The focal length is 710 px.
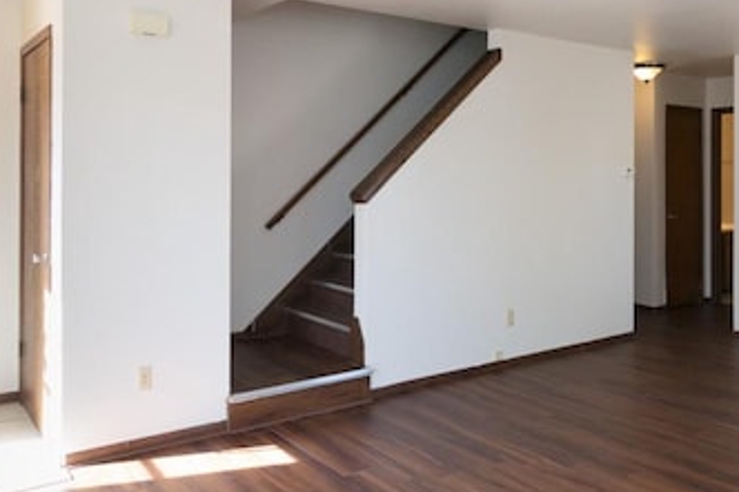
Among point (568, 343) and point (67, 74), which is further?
point (568, 343)

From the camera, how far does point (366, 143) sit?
5.67 metres

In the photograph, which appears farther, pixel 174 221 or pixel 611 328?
pixel 611 328

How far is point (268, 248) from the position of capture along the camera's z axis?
5.29 m

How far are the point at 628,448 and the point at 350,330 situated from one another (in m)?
1.71

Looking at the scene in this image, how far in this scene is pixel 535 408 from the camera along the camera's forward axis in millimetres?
4324

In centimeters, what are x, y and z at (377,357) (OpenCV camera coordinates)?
(4, 66, 446)

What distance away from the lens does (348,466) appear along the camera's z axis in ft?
11.3

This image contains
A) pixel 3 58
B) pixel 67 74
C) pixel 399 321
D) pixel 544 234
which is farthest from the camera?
pixel 544 234

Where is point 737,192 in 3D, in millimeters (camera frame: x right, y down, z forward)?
(3131, -477, 6184)

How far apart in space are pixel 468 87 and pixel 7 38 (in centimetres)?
287

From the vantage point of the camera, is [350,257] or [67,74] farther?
[350,257]

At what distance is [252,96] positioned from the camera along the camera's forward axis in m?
5.08

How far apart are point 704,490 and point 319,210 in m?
3.18

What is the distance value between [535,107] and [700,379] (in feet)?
6.99

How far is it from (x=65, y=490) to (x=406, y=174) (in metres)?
2.53

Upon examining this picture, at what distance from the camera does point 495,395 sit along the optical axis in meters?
4.55

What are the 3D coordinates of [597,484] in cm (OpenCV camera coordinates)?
(99, 103, 332)

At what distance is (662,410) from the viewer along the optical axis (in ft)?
14.1

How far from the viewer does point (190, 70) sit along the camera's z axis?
11.4 feet

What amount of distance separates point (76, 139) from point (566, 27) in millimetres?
3337

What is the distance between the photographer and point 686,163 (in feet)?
24.2

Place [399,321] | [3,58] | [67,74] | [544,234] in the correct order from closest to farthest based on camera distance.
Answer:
1. [67,74]
2. [3,58]
3. [399,321]
4. [544,234]
